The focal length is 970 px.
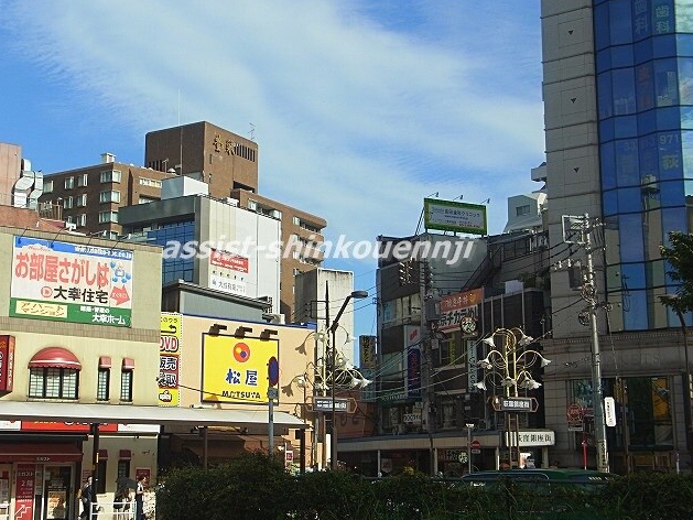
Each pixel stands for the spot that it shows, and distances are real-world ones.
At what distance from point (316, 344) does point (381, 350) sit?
23.7 m

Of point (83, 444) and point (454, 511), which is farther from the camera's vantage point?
point (83, 444)

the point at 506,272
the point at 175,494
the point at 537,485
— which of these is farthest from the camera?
the point at 506,272

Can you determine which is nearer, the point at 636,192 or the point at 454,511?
the point at 454,511

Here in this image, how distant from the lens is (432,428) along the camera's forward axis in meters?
65.9

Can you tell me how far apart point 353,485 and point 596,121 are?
46.7 meters

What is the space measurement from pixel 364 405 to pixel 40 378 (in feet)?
134

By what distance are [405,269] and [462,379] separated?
9785 millimetres

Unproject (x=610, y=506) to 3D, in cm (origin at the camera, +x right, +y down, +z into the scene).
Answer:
(314, 293, 1157)

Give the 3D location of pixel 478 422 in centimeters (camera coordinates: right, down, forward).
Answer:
(853, 1049, 6286)

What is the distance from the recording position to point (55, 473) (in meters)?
39.2

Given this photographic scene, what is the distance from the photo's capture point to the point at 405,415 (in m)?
70.4

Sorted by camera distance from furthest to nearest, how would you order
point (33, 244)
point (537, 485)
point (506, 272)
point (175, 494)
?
point (506, 272) > point (33, 244) > point (175, 494) > point (537, 485)

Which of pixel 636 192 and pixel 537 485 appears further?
pixel 636 192

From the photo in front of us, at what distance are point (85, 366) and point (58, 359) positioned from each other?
5.63 feet

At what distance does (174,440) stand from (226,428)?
2.51 m

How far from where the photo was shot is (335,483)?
1465cm

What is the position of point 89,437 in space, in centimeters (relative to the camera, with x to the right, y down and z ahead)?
(-1075, 745, 4079)

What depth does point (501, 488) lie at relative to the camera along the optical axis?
12627 mm

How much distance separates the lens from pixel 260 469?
52.6 feet

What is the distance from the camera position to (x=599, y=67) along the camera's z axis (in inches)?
2266

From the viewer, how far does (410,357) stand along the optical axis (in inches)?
2782

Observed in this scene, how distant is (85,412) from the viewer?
37169 millimetres
